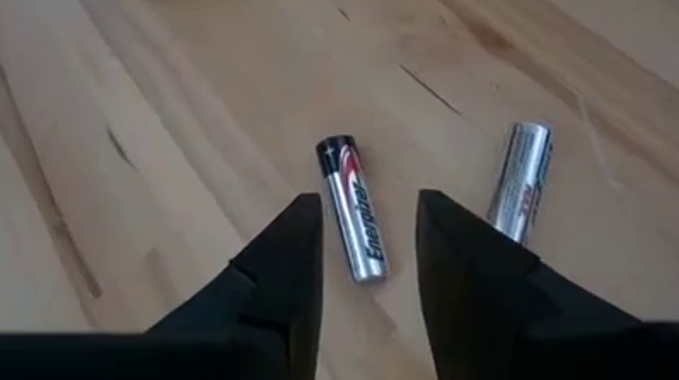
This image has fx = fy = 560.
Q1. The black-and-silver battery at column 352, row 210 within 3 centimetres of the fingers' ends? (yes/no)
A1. No.

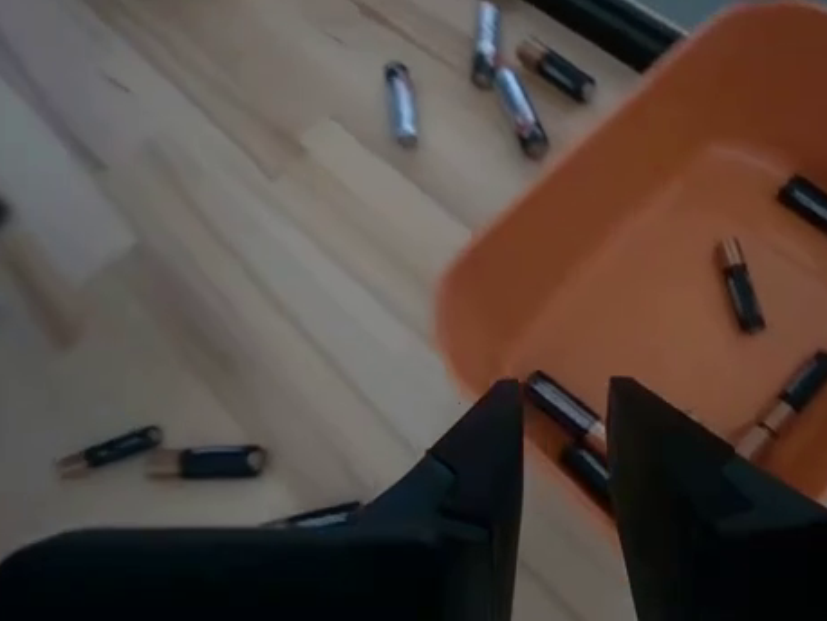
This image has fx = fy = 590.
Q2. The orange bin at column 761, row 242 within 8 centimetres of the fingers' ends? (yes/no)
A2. No.

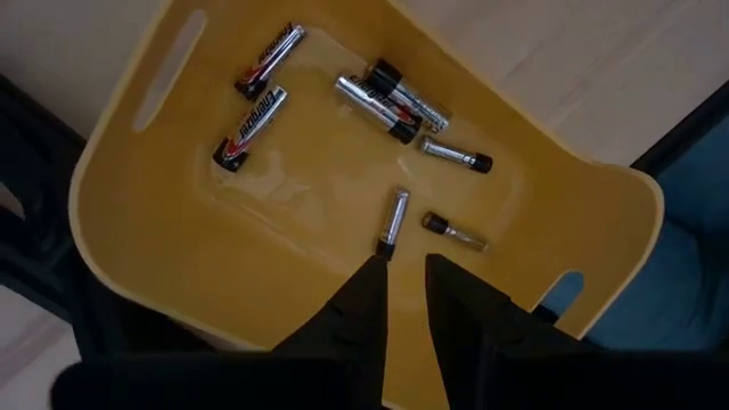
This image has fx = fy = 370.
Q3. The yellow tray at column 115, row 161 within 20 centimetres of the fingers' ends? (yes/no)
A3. Yes.

